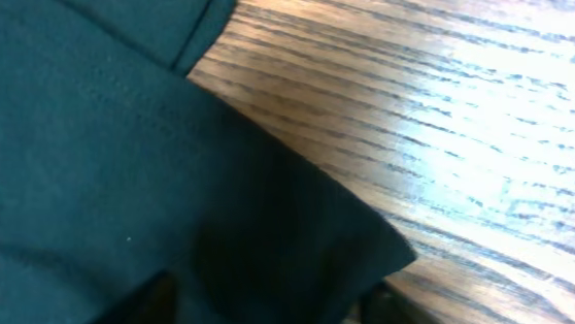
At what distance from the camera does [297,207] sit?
9.3cm

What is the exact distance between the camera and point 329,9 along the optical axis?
0.317 ft

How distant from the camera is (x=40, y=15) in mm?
104

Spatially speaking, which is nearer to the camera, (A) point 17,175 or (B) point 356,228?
(B) point 356,228

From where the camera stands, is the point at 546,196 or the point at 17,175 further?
the point at 17,175

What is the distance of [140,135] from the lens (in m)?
0.100

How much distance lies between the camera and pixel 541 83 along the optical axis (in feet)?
0.286

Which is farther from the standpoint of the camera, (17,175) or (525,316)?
(17,175)

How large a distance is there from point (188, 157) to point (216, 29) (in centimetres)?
3.9

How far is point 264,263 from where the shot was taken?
9.5cm

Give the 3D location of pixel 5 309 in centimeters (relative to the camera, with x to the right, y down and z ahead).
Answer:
(-10.4, 5.4, 11.6)

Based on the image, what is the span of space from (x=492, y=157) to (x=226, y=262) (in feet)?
0.257

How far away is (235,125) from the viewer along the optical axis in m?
0.096

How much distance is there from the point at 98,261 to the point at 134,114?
0.165 ft

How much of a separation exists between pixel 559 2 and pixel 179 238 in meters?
0.118

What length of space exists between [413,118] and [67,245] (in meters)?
0.117

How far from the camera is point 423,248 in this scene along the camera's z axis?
0.309 feet

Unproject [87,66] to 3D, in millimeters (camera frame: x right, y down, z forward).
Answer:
(-63, -30, 102)

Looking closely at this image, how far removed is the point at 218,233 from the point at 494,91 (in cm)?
8.4

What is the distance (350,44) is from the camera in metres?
0.096

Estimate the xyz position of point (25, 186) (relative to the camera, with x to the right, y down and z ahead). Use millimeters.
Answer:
(-91, 8, 110)
